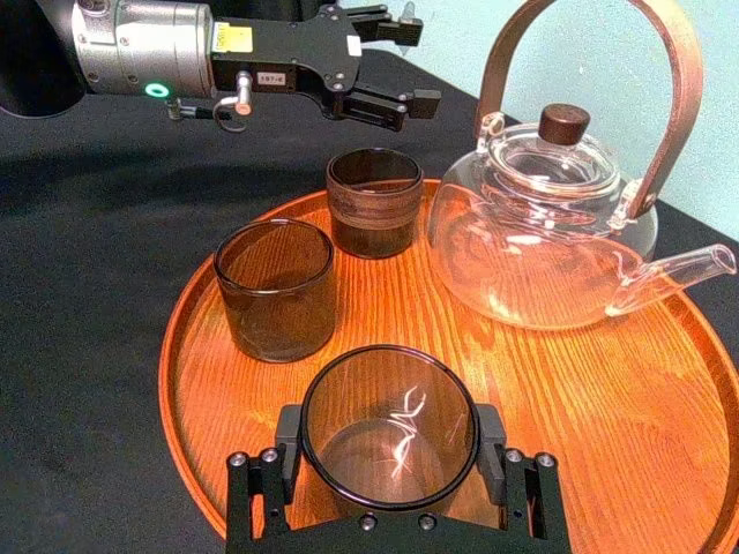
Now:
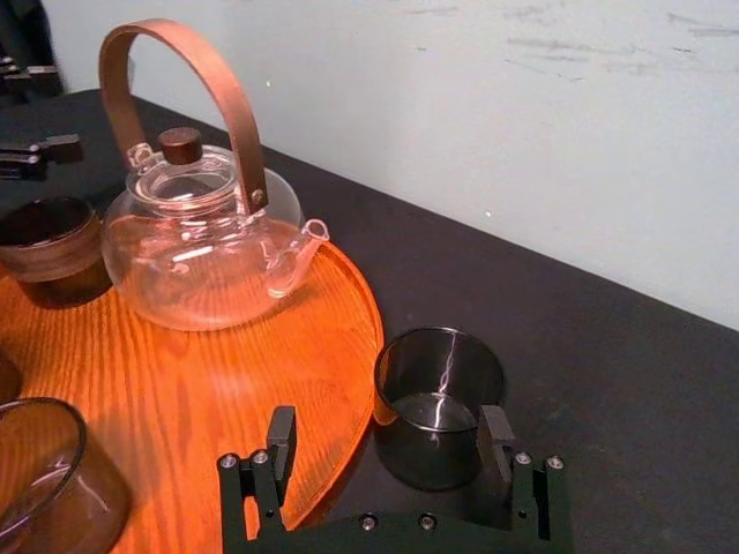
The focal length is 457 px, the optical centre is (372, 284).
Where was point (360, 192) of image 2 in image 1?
[668, 213]
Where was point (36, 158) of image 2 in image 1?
[404, 108]
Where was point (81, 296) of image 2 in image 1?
[381, 249]
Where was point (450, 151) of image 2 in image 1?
out of view
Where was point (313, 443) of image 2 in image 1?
[655, 505]
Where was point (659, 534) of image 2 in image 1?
out of view
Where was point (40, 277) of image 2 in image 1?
[362, 224]
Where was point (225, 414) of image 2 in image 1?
[543, 429]
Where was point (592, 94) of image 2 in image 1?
out of view
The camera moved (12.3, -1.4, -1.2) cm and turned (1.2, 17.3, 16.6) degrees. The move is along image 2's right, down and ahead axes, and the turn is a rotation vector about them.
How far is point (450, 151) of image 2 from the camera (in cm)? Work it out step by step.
In image 1: out of view, so can't triangulate
Estimated depth ~ 41.5 cm
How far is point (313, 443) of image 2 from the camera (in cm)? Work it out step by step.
In image 1: (655, 505)
Lens distortion: small
Corrected for the turn = (655, 505) rotated by (-1.2, -17.3, -16.6) degrees = (536, 425)
Parallax in x = 536 - 313 = 223 px
Pixels from centre = 536 - 372 = 164 px
Depth = (focal length * move right - pixels from centre * move ahead) / parallax = (457 * 12.3 - 164 * (-1.2)) / 223 = (5621.1 - (-196.8)) / 223 = 5817.9 / 223 = 26.1 cm
